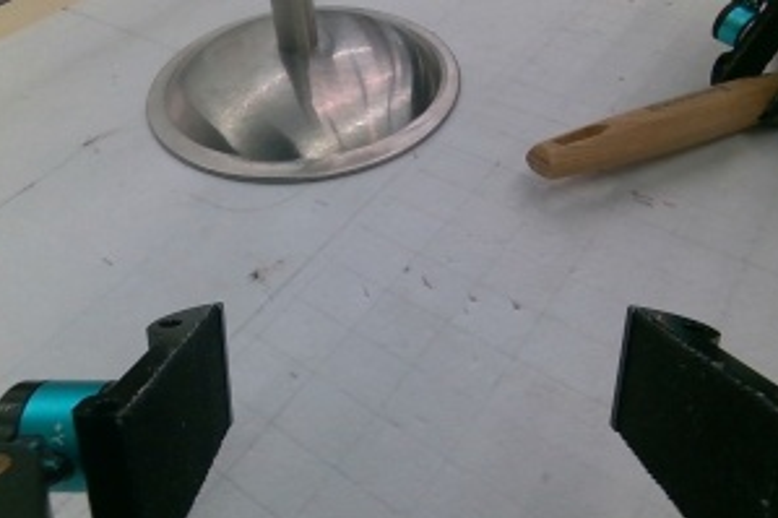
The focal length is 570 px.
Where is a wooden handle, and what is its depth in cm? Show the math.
Pixel: (683, 123)
Endpoints: (652, 104), (667, 152)
Span in pixels = √((667 − 652)² + (152 − 104)²) = 50 px
True span ≈ 1.9 cm
Distance from the camera = focal length × true span ÷ span in pixels = 570 × 1.9 ÷ 50 = 21.7 cm
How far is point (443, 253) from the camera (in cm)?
20.1
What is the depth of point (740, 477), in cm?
7.0
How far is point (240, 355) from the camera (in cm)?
17.8
